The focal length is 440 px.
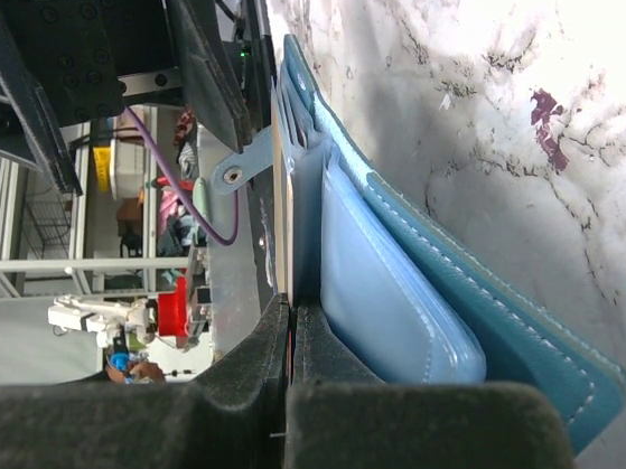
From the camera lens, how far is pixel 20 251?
2139 millimetres

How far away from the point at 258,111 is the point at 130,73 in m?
0.222

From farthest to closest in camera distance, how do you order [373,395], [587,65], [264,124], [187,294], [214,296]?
[187,294]
[214,296]
[264,124]
[587,65]
[373,395]

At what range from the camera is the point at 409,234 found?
0.268 ft

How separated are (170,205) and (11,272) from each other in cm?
77.6

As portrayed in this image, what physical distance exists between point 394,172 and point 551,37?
0.294ft

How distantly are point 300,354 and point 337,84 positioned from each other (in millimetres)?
209

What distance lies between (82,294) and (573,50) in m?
2.511

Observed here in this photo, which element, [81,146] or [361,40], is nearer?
[361,40]

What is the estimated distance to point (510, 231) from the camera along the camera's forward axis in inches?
5.35

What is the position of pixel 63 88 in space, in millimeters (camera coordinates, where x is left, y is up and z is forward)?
(110, 64, 194)

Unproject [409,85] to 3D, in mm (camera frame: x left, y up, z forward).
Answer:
(-42, 64, 191)

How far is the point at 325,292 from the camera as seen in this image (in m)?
0.115

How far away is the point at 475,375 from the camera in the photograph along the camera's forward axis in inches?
2.57

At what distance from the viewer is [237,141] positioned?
0.164m

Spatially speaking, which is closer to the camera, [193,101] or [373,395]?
[373,395]

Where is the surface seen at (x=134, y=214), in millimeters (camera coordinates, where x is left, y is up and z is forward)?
(956, 107, 2362)

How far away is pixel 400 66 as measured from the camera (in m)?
0.198

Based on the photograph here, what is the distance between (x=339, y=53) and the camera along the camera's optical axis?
0.261 meters

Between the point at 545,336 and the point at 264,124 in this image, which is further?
the point at 264,124

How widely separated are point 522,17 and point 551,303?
0.280 feet

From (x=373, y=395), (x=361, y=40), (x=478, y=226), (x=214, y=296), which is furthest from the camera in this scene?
(x=214, y=296)

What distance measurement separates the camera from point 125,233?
233.7 cm
